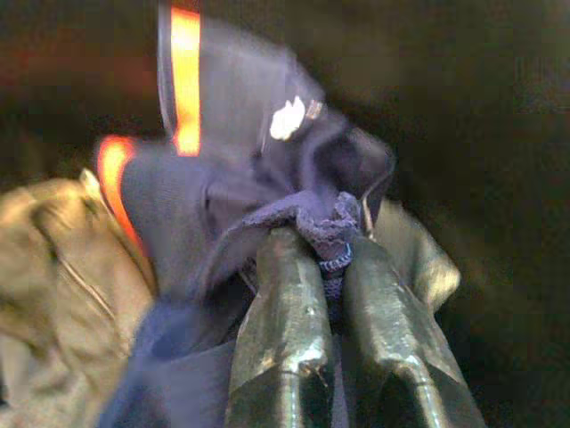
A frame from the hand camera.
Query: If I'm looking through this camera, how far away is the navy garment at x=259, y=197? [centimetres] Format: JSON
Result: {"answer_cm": 10.2}
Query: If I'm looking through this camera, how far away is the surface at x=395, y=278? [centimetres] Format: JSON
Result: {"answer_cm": 6.8}
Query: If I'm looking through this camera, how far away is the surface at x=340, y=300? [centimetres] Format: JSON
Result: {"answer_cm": 7.1}
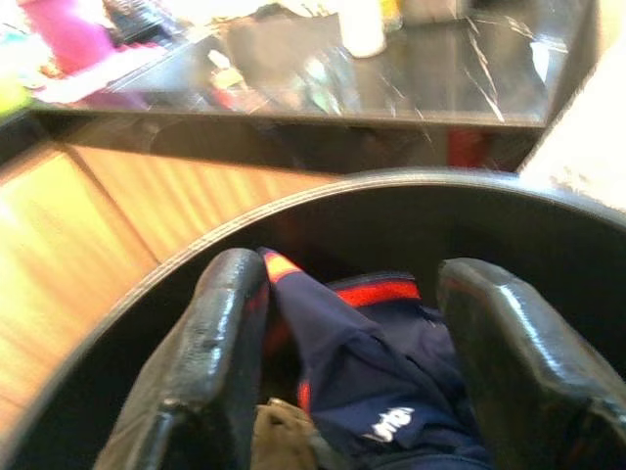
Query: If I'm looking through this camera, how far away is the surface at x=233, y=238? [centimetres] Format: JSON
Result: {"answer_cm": 24.9}
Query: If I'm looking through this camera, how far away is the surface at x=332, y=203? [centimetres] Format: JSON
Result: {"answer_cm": 24.8}
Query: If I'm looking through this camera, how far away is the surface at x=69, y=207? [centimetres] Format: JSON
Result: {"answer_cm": 105.3}
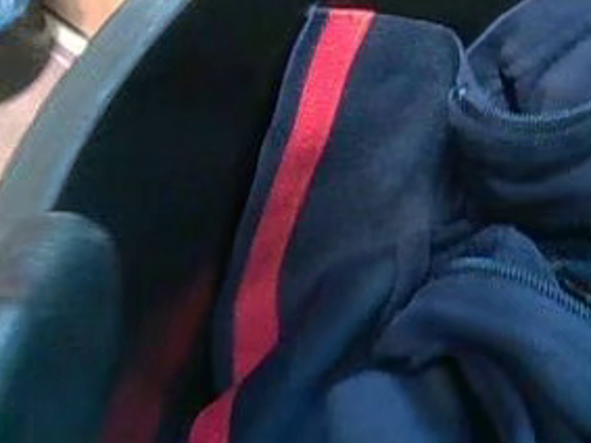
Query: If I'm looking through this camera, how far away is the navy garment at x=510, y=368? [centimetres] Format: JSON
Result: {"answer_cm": 17.8}
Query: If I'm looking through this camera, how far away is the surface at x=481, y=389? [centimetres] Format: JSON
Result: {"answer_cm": 18.0}
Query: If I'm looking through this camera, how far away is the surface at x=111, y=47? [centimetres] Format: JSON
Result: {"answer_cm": 14.1}
